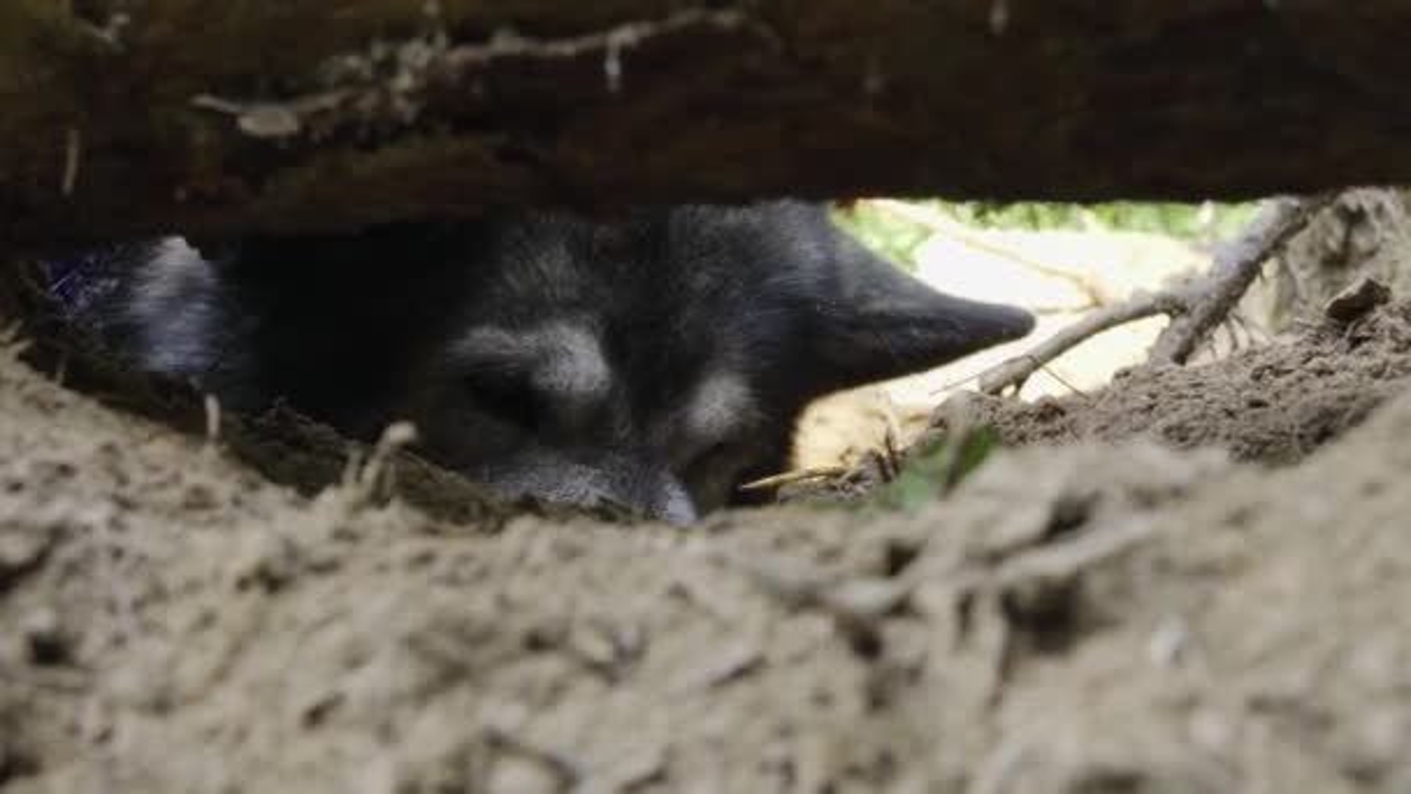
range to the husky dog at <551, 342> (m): 1.21
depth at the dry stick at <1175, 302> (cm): 133
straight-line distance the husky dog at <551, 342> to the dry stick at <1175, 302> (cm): 32
